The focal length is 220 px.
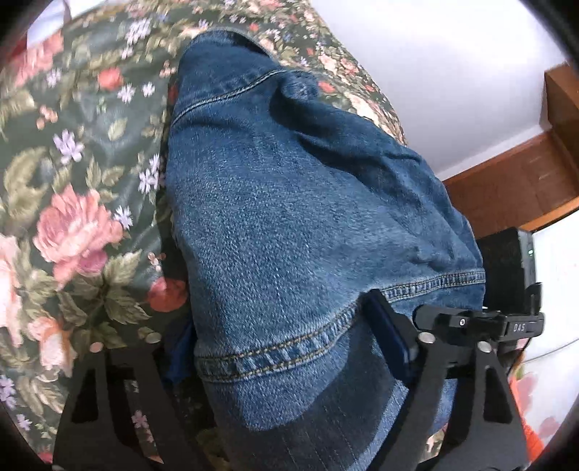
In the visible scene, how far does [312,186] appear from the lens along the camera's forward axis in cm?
12.0

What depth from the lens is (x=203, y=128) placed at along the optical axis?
113 mm

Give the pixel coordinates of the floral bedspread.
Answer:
(72,181)

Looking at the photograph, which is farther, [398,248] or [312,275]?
[398,248]

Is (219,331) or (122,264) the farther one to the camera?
(122,264)

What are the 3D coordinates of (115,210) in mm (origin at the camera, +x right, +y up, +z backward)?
(-116, 15, -113)

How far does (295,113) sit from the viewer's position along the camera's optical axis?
0.126m

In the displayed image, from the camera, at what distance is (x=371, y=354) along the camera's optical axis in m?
0.098

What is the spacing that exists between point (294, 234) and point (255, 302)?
3.5 cm

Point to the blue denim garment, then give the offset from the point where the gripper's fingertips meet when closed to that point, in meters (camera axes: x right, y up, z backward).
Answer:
[290, 217], offset (0.000, 0.042, 0.025)

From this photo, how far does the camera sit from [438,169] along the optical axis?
1.822 metres

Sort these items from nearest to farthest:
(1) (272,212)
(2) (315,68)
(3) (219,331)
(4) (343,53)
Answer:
(3) (219,331) < (1) (272,212) < (2) (315,68) < (4) (343,53)

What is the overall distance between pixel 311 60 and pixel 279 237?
0.441 m

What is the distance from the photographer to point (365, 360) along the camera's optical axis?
3.79 inches

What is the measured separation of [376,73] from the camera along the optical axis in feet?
3.510

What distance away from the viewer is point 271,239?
0.098 m

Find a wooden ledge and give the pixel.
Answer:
(514, 181)

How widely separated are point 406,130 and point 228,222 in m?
1.867

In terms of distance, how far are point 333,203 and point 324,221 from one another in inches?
0.56

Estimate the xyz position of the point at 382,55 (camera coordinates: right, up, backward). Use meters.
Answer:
(0.562, 1.082, -0.942)
